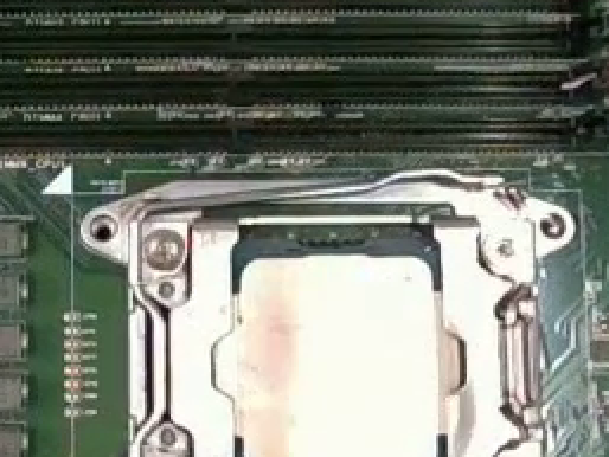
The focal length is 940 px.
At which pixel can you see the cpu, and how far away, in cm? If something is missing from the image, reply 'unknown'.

(340,368), 19.2 cm

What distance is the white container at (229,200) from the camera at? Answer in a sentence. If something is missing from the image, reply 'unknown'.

unknown

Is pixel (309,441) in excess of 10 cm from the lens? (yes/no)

yes

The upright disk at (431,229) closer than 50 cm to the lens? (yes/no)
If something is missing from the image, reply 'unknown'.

unknown

